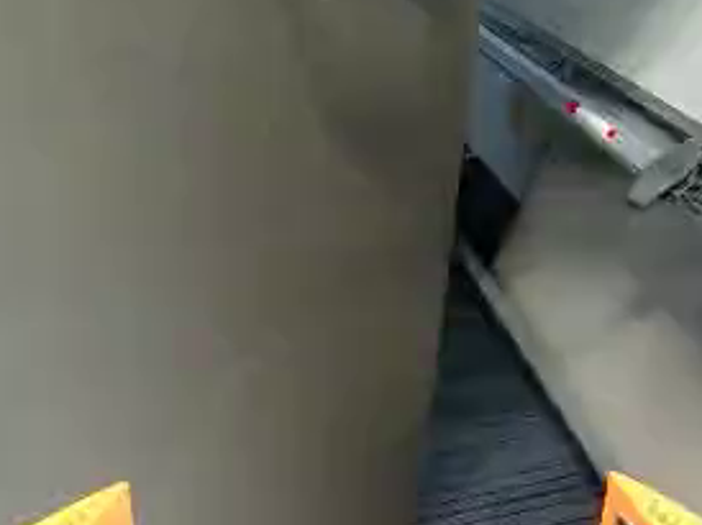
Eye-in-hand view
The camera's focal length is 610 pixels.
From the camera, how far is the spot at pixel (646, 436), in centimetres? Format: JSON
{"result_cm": 110.3}
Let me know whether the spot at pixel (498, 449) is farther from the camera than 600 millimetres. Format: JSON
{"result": true}
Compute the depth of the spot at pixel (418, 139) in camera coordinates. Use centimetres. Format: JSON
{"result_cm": 48.2}
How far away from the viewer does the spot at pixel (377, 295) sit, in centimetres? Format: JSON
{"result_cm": 52.8}
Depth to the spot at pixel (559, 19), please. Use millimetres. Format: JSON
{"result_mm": 1124}
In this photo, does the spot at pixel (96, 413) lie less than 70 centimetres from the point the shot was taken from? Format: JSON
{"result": true}
